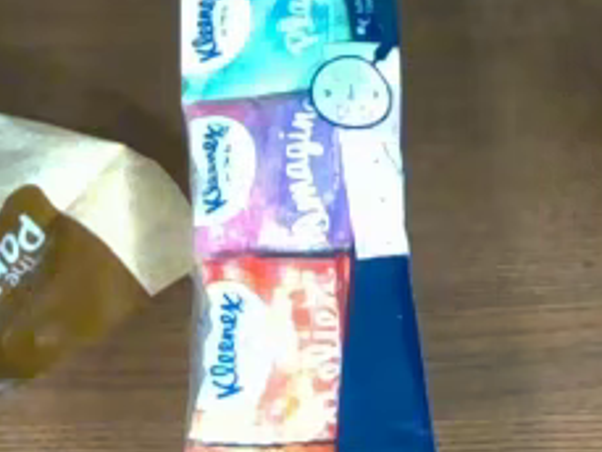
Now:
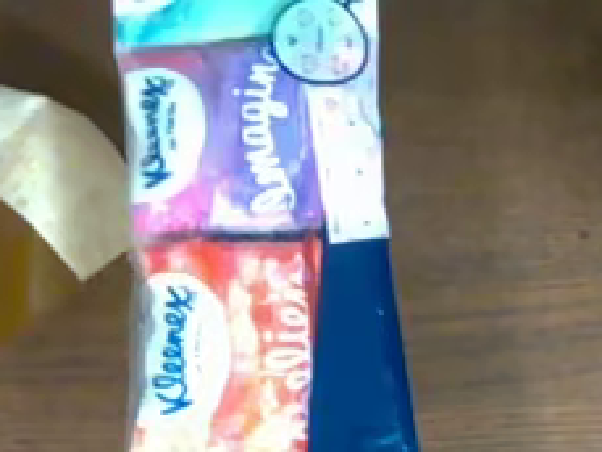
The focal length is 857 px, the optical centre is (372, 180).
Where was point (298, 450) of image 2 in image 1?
[329, 432]
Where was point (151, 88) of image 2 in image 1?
[211, 132]
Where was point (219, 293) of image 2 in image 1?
[265, 298]
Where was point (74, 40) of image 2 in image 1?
[146, 97]
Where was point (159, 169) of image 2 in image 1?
[216, 198]
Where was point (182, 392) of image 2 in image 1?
[234, 380]
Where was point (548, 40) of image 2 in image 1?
[555, 95]
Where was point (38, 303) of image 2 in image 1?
[113, 314]
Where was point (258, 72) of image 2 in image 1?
[300, 119]
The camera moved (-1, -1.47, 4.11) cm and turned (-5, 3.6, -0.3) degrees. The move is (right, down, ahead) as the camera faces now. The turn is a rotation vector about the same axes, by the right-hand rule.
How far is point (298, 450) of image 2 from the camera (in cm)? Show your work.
In image 1: (329, 432)
Lens distortion: small
Corrected for the turn = (329, 432) rotated by (5, -3.6, 0.3) degrees = (275, 353)
Shift in y = 353 - 450 = -97 px
Pixels from centre = 353 - 180 = 173 px
Depth = (focal length * move down - pixels from centre * move ahead) / shift = (857 * (-1.47) - 173 * 4.11) / (-97) = (-1259.79 - 711.03) / (-97) = -1970.82 / (-97) = 20.3 cm
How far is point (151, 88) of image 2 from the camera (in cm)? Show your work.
In image 1: (211, 132)
Lens distortion: small
Corrected for the turn = (211, 132) rotated by (5, -3.6, 0.3) degrees = (153, 54)
Shift in y = 54 - 88 = -34 px
Pixels from centre = 54 - 180 = -126 px
Depth = (focal length * move down - pixels from centre * move ahead) / shift = (857 * (-1.47) - (-126) * 4.11) / (-34) = (-1259.79 - (-517.86)) / (-34) = -741.93 / (-34) = 21.8 cm
